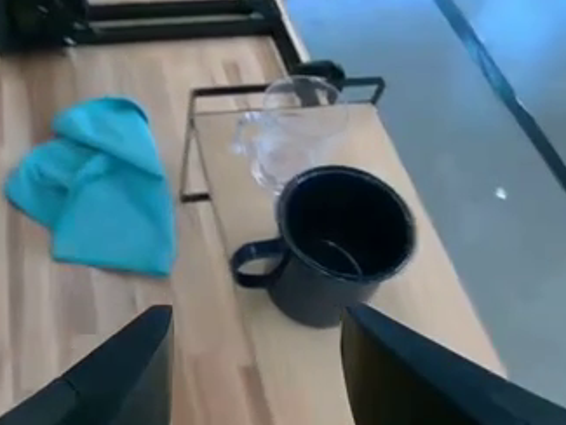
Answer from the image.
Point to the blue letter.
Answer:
not found
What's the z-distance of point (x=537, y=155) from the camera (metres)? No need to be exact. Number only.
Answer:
2.1
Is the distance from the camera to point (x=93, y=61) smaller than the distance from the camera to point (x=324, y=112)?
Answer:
nope
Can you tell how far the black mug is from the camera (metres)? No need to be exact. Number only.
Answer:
0.5
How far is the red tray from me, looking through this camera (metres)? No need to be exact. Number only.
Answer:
can't see any red tray
